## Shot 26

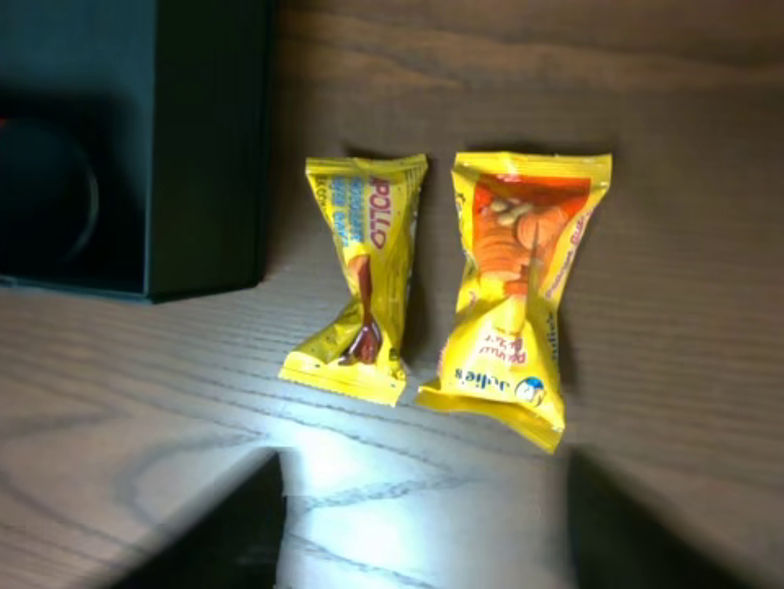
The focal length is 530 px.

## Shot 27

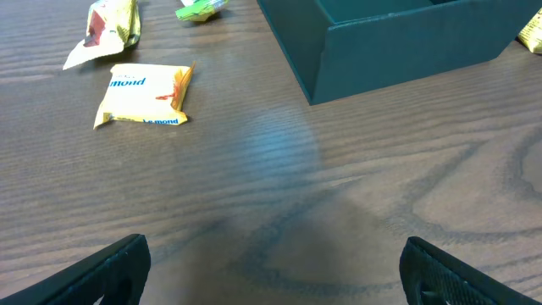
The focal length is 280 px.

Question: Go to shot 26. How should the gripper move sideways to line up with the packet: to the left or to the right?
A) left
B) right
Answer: B)

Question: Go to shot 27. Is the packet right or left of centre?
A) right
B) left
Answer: B)

